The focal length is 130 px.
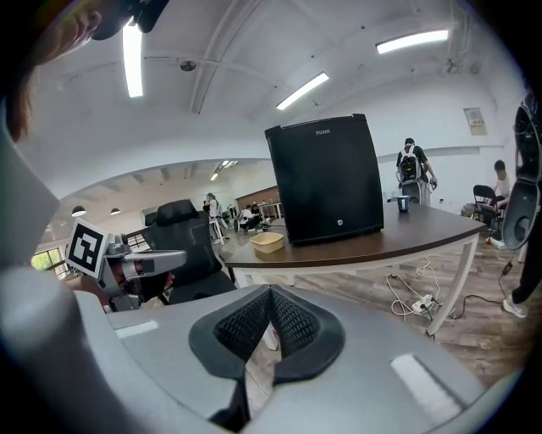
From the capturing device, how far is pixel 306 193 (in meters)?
0.476

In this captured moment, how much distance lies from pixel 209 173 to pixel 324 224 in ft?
18.090

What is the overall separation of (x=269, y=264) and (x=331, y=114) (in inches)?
159.21

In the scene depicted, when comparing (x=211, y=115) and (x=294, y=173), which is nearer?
(x=294, y=173)

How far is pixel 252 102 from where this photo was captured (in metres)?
2.487

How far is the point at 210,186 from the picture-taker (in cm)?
475.9

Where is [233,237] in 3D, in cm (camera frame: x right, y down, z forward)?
(-121.7, 61.6, 392.3)

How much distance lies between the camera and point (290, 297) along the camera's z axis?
0.080m

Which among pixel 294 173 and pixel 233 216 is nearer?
pixel 294 173

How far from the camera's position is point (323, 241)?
52.9cm

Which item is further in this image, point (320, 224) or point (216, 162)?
point (216, 162)

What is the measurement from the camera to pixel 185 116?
211.4 cm

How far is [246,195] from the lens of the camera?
204.92 inches

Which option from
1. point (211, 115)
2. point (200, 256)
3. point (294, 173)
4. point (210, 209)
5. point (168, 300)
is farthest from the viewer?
point (210, 209)

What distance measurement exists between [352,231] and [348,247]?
0.084 meters

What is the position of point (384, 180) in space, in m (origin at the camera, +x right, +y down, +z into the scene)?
(2.537, -0.845, 2.298)

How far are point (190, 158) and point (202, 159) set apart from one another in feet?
0.899

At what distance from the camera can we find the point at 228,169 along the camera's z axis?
4.964 metres

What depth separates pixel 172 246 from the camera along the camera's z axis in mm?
903

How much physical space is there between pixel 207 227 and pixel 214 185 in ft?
13.928

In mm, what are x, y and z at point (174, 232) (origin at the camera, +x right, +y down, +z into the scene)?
(-822, 121, 922)

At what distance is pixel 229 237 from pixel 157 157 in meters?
2.895

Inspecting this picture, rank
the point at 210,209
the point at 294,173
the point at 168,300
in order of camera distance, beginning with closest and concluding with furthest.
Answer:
the point at 294,173 → the point at 168,300 → the point at 210,209
